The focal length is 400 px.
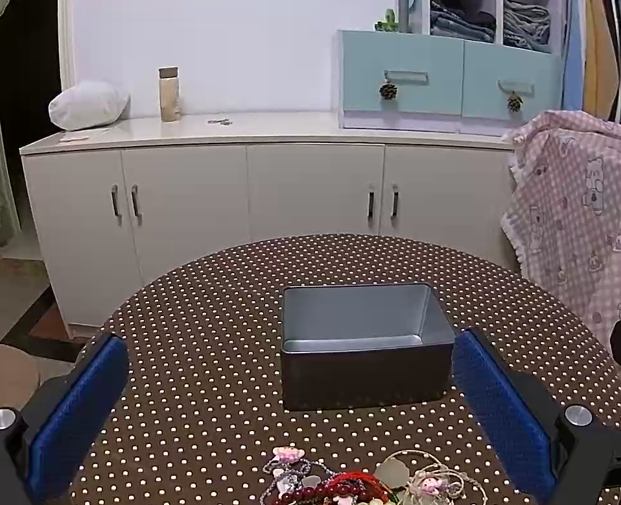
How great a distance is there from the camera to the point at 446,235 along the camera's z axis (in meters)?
1.162

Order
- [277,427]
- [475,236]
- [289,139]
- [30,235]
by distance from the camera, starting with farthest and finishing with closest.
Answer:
[30,235]
[475,236]
[289,139]
[277,427]

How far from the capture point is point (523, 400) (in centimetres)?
7.8

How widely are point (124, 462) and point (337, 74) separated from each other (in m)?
1.173

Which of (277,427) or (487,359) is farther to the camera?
(277,427)

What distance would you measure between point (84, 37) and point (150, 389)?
1.572m

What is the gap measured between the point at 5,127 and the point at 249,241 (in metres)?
1.977

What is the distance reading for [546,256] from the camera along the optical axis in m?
1.014

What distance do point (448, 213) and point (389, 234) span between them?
7.41 inches

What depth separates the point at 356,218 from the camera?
1.133 metres

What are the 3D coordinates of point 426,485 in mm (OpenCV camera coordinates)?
(82, 164, 237)

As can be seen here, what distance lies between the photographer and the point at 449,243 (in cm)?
117.4

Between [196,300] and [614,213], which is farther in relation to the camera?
[614,213]

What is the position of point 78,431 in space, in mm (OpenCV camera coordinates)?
(-53, 43, 75)

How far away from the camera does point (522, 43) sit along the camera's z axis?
1.022 m

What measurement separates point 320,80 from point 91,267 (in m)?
1.061

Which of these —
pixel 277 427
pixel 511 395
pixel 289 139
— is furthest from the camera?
pixel 289 139

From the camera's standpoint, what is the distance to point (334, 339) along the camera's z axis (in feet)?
1.309

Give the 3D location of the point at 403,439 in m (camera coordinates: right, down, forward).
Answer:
(0.075, 0.149, 0.289)

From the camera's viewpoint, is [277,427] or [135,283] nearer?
[277,427]

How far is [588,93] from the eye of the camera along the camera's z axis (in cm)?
95.9

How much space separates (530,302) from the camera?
447 mm

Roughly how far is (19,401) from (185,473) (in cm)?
56.8
